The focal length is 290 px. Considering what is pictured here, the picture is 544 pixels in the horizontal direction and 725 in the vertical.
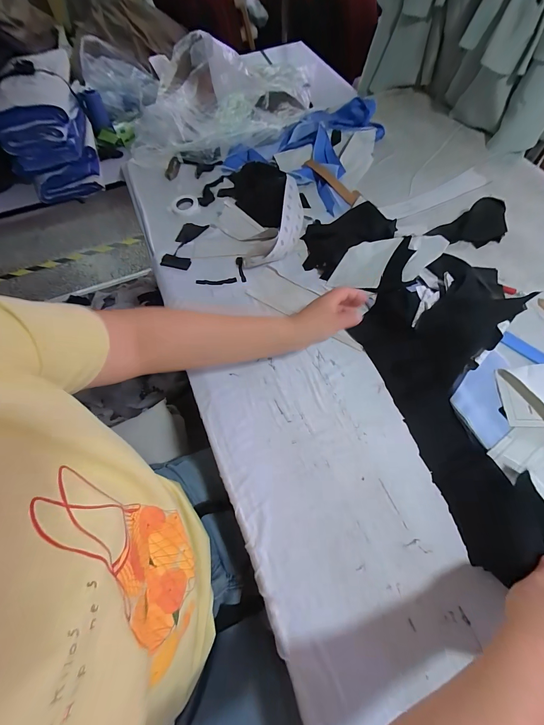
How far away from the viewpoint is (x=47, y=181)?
0.782 meters

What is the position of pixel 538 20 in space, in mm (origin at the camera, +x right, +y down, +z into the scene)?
(525, -675, 567)

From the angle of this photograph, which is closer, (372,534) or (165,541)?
(165,541)

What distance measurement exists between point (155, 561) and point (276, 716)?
14.16 inches

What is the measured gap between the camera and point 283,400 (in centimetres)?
45.0

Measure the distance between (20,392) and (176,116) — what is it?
0.881 m

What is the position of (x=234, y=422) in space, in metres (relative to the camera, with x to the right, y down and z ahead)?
(-0.058, 0.092, 0.441)

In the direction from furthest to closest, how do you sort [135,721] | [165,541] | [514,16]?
1. [514,16]
2. [165,541]
3. [135,721]

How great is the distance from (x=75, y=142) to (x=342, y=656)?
118.7cm

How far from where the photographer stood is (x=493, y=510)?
0.355 meters

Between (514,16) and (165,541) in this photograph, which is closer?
(165,541)

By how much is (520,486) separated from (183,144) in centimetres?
96.0

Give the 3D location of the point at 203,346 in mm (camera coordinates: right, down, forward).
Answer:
(-88, -20, 368)

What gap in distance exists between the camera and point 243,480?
1.325ft

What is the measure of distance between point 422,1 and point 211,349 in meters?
1.084

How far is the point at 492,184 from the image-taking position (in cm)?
65.9

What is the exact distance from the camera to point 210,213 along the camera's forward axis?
650mm

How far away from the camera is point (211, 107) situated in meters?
0.875

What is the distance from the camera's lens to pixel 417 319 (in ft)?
1.509

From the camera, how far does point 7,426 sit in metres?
0.193

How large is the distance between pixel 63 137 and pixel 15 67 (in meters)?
0.236

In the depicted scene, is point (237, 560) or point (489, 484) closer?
point (489, 484)

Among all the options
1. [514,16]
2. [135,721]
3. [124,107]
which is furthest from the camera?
[124,107]
